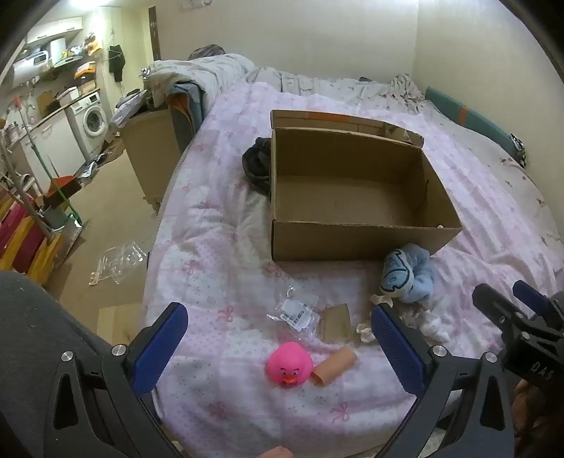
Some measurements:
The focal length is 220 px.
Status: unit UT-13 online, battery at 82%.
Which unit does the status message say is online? UT-13
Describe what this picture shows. An open cardboard box and several small items, including a pink rubber duck and clear plastic packaging, sit on a patterned cloth in a cluttered room, with dark gripper fingers in the foreground.
Determine the distance from the dark garment at (257, 164) to the open cardboard box at (356, 243). About 25.2 centimeters apart.
Need the farther of the blue fluffy soft toy at (409, 275) and the open cardboard box at (356, 243) from the camera. That would be the open cardboard box.
Is the spot at (354, 244) or is the point at (333, 363) the farther one from the camera? Farther: the spot at (354, 244)
